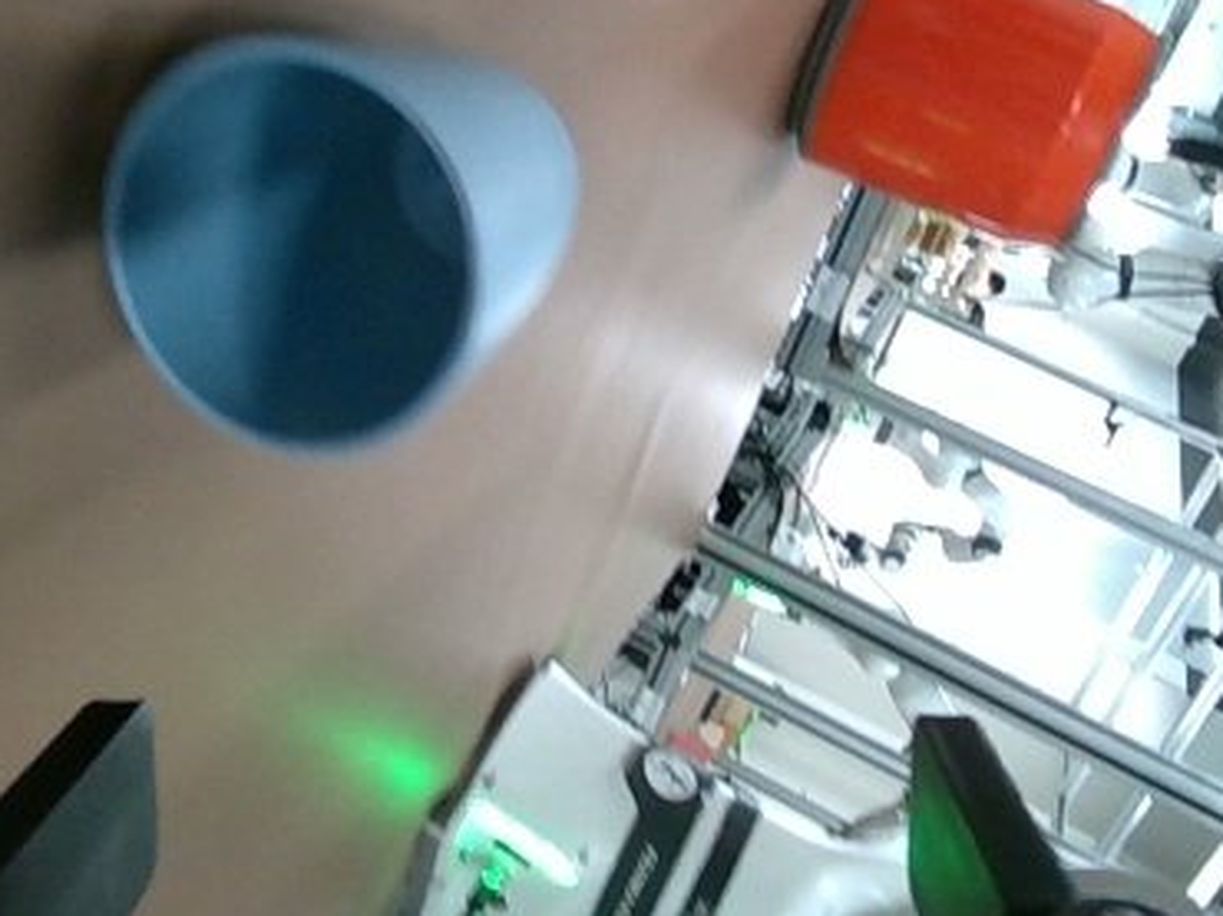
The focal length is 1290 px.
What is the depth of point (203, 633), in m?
0.371
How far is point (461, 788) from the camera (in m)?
0.828
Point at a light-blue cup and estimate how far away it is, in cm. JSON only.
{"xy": [335, 216], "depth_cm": 30.1}
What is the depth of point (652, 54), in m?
0.530
